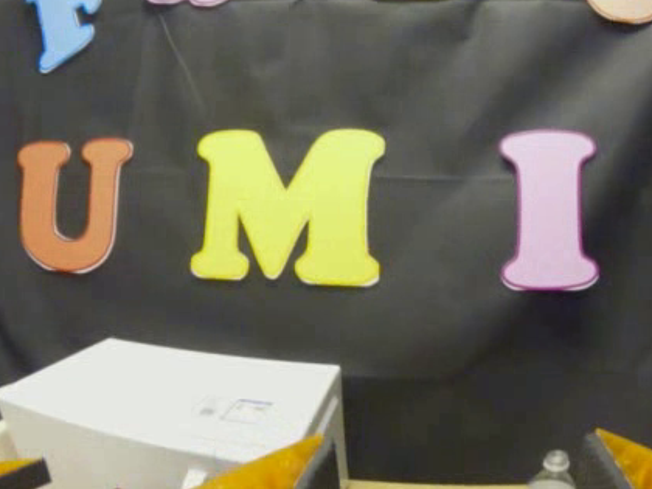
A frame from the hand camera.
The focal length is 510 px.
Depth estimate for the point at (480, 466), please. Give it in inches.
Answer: 32.6 inches.
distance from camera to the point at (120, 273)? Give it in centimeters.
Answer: 95.1 centimeters.
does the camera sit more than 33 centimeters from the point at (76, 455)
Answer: Yes.
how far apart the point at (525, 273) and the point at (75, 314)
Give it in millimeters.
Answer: 924 millimeters.
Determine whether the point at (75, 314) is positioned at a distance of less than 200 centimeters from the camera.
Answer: Yes.
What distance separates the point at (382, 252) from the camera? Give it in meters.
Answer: 0.868 meters.
